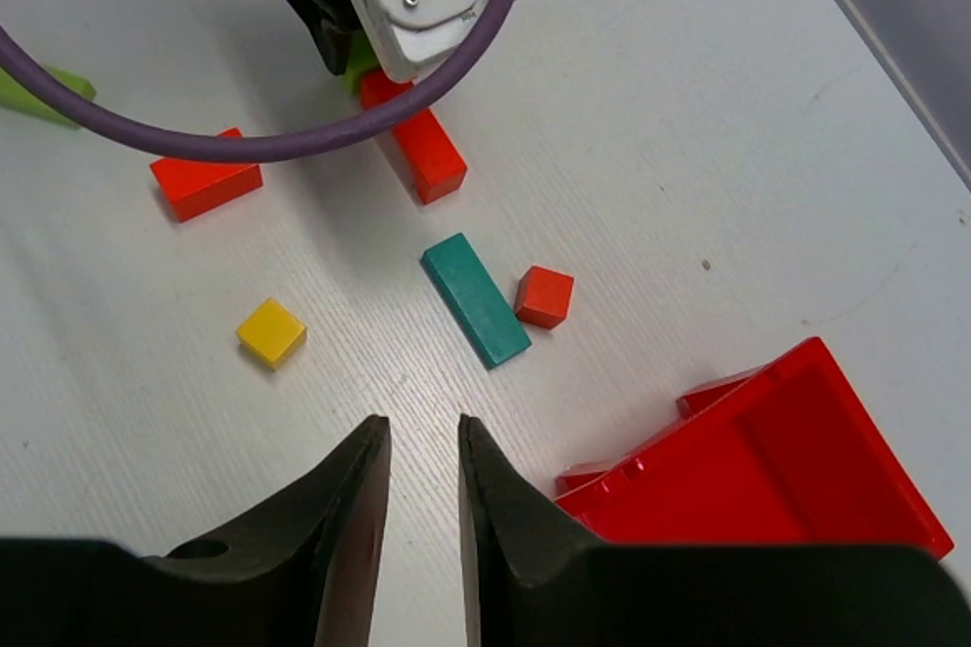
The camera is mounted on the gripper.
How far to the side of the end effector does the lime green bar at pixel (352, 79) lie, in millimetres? 51 millimetres left
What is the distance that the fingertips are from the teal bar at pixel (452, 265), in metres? 0.224 metres
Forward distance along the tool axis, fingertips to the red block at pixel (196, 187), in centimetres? 19.7 centimetres
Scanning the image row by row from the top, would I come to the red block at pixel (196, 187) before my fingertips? yes
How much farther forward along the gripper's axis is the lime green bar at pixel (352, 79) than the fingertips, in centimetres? 27.6 centimetres
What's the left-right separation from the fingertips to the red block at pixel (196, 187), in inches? 5.0 inches left
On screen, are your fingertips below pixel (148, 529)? no
